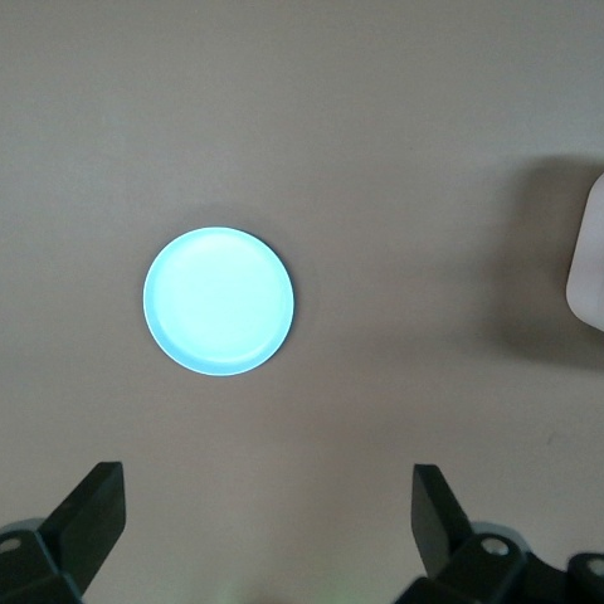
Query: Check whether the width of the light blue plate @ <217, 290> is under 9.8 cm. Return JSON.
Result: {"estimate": false}
